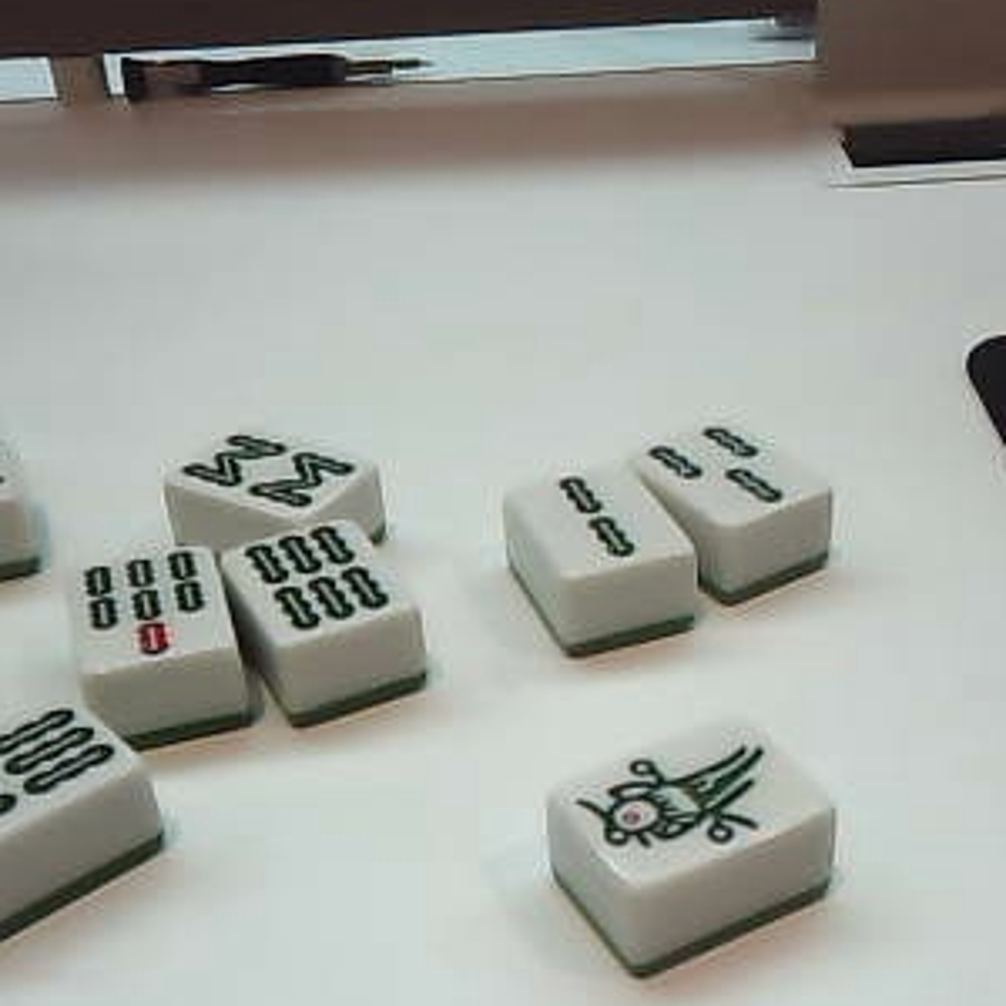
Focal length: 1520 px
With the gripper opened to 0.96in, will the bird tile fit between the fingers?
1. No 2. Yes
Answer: 1. No
